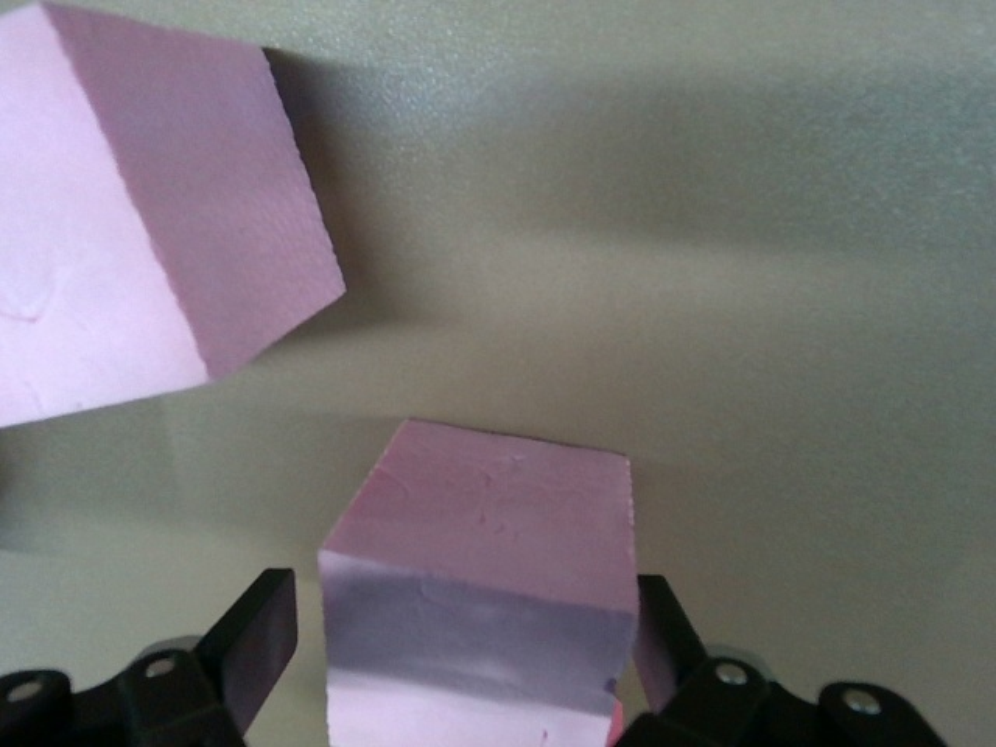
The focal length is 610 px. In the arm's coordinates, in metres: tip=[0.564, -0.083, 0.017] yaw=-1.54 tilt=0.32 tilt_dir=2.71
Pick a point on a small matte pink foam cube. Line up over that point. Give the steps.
Small matte pink foam cube: pixel (478, 567)
Spot straight below the gripper: (465, 608)
Gap right in the picture ≈ 0.010 m
Gap up in the picture ≈ 0.040 m
Picture right, in the arm's axes = (cos(yaw), sin(yaw)) = (cos(-1.54), sin(-1.54)) = (0.031, -1.000)
Picture up, in the arm's axes = (-sin(yaw), cos(yaw)) = (1.000, 0.031)
Move = gap right × picture right + gap up × picture up = 0.010 × (0.031, -1.000) + 0.040 × (1.000, 0.031) = (0.040, -0.009) m
New position = tip + move = (0.564, -0.083) + (0.040, -0.009) = (0.604, -0.092) m
Length of the move = √(0.040² + (-0.009)²) = 0.041 m
Lined up already (within 0.02 m)? 0.041 ≥ 0.02, so no
